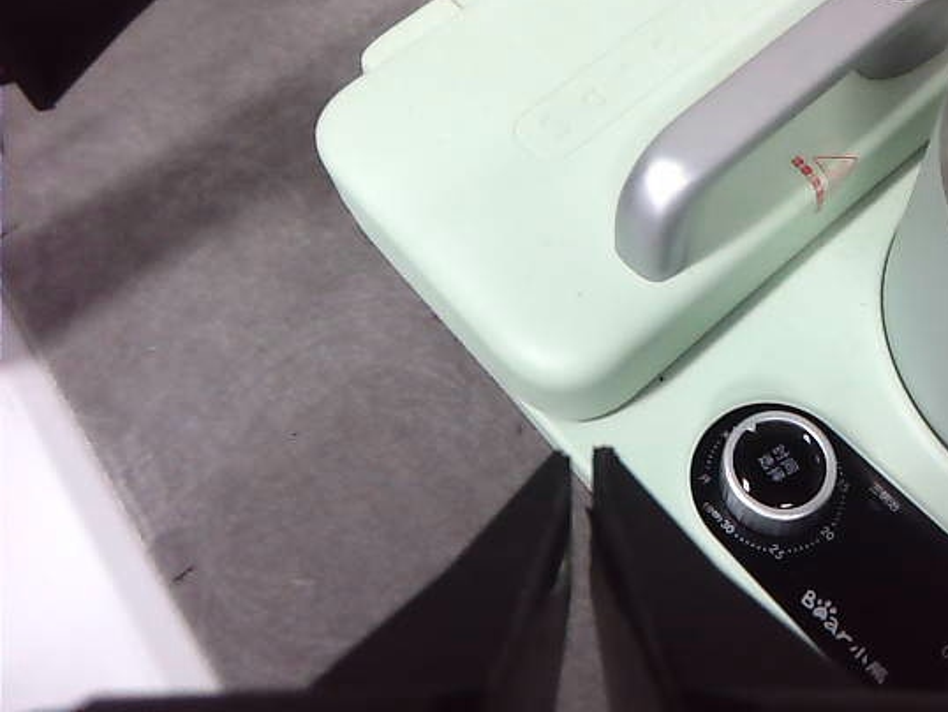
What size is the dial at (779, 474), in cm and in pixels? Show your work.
Physical span ≈ 3.6 cm
Edge pixels: (779, 409), (779, 534)
Span in pixels = 534 - 409 = 125 px
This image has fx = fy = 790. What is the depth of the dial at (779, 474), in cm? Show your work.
Distance from the camera = focal length * physical span / span in pixels = 790 * 3.6 / 125 = 22.8 cm
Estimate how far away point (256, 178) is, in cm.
41.1
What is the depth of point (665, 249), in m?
0.239
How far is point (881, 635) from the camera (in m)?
0.225
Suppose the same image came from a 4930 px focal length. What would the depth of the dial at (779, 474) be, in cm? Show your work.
Distance from the camera = focal length * physical span / span in pixels = 4930 * 3.6 / 125 = 142.0 cm
